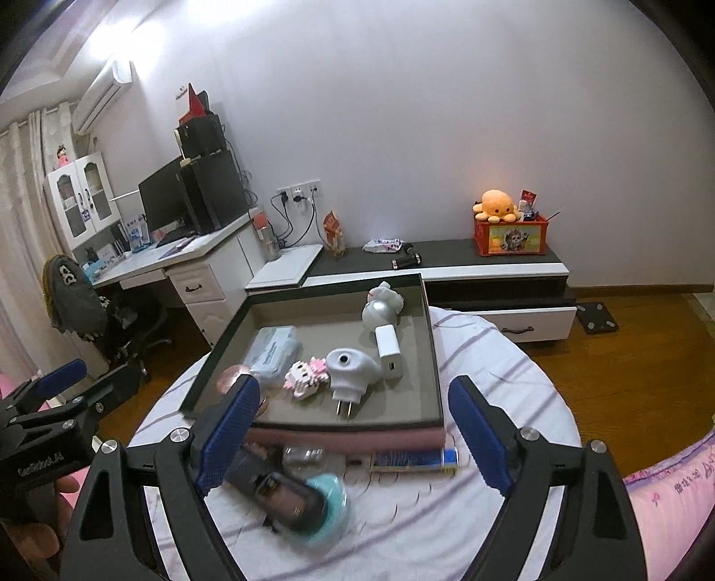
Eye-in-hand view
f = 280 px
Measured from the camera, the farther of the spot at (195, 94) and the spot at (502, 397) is the spot at (195, 94).
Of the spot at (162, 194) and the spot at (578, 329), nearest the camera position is the spot at (578, 329).
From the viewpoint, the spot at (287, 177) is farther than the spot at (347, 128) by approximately 19.6 cm.
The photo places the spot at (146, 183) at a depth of 123.9 cm.
